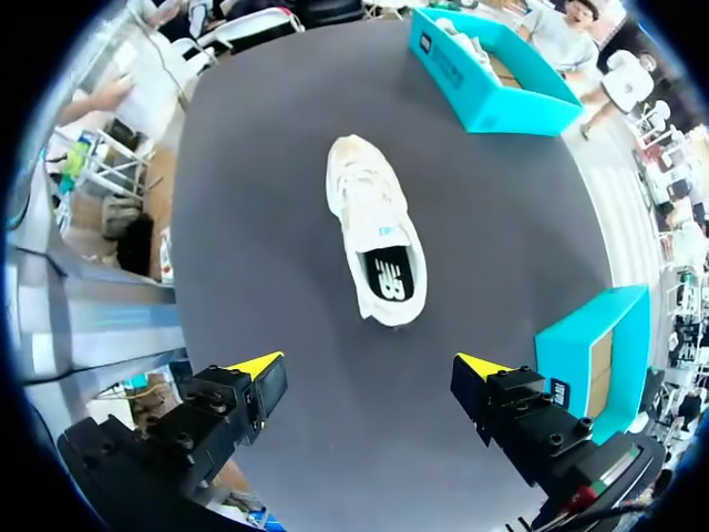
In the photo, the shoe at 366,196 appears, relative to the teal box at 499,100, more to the left.
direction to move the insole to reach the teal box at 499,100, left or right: right
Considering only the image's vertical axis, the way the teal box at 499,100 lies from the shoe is up.
